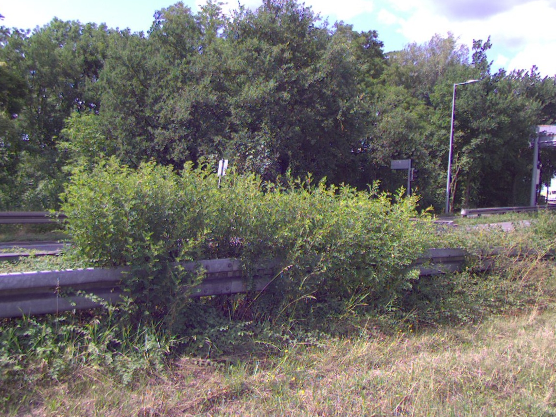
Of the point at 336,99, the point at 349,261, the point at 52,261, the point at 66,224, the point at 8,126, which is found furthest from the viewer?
the point at 8,126

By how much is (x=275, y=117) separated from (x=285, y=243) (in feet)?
63.2

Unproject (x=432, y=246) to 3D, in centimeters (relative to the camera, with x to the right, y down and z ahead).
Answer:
(180, 43, 589)

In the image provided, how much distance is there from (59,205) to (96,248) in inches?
25.7

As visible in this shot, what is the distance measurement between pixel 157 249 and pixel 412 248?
8.53 feet

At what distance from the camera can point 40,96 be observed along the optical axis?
37721 millimetres

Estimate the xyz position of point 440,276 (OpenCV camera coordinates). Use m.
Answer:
(1.79, 0.73, 5.62)

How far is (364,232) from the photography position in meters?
4.61

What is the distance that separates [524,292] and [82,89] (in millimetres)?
38587

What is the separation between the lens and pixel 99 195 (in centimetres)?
343

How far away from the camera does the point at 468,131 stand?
36.1m

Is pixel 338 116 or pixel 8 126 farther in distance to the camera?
pixel 8 126

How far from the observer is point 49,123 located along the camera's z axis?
3956cm

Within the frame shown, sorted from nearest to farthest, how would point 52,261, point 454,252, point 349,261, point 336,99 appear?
point 52,261, point 349,261, point 454,252, point 336,99

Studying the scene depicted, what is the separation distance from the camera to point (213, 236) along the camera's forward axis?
4.22 m

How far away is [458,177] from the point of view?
43589 millimetres

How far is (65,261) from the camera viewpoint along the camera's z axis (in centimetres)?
348

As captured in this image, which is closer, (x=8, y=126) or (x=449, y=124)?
(x=8, y=126)

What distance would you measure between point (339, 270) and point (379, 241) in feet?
1.57

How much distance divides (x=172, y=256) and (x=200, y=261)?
0.43 meters

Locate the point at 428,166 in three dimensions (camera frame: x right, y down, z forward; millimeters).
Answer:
(11196, -3035, 37611)

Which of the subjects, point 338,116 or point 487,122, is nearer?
point 338,116

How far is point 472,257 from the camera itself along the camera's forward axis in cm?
611
